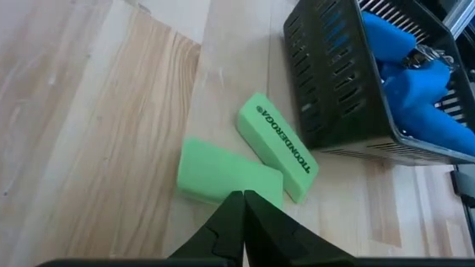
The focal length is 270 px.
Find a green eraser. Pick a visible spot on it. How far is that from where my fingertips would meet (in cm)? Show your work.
Where the fingertips would meet: at (244, 202), depth ≈ 11.0 cm
Green eraser: at (265, 130), depth ≈ 12.1 cm
Forward = object depth - fingertip depth = 12.1 - 11.0 = 1.1 cm
Right of the fingertips ≈ 1.0 cm
Down from the fingertips ≈ -3.0 cm
Total distance = √(forward² + right² + down²) = √(1.1² + 1.0² + (-3.0)²) = 3.3 cm
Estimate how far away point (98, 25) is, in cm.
10.1
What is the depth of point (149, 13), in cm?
11.2
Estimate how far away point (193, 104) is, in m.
0.113
